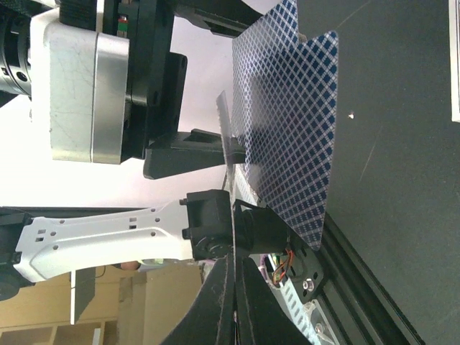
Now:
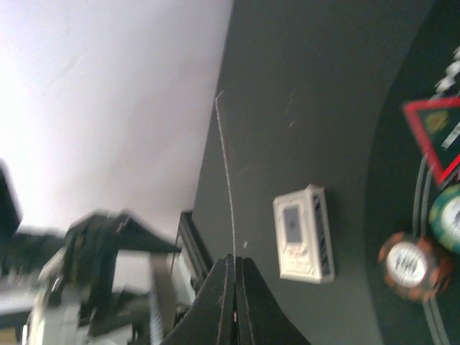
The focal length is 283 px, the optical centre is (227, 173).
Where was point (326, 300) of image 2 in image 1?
out of view
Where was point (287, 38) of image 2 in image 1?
out of view
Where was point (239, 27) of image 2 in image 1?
out of view
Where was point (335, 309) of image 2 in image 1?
out of view
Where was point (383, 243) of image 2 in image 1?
out of view
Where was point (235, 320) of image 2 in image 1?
on the gripper
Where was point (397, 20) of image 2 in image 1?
out of view
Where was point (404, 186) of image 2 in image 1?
out of view
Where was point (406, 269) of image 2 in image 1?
out of view
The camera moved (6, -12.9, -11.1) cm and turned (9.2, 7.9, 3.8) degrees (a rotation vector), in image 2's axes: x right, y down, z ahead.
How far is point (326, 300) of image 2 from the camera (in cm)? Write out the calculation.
Same point in image 1: out of view, so can't triangulate
Depth by eye: about 28.1 cm
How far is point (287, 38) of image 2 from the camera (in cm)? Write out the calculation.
Same point in image 1: out of view, so can't triangulate
Depth by eye: about 36.0 cm
